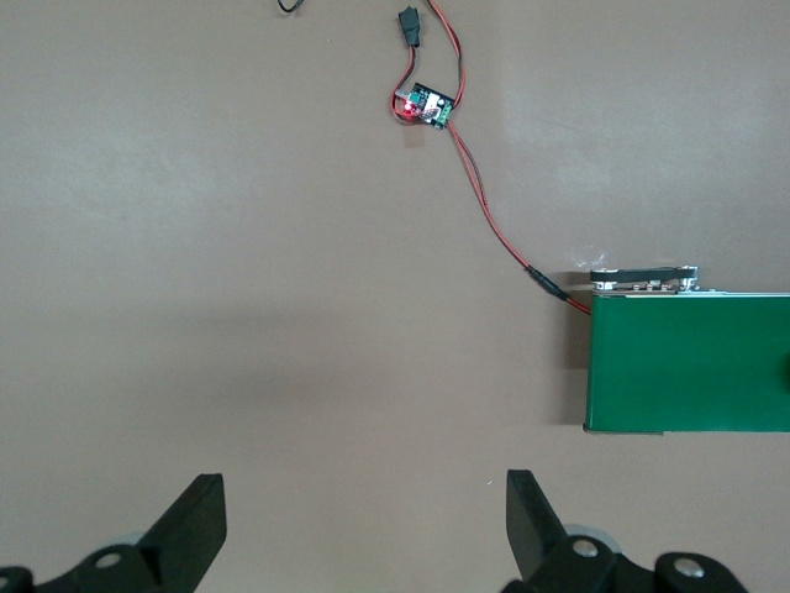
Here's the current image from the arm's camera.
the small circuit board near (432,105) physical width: 0.03 meters.
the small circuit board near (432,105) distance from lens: 0.53 meters.
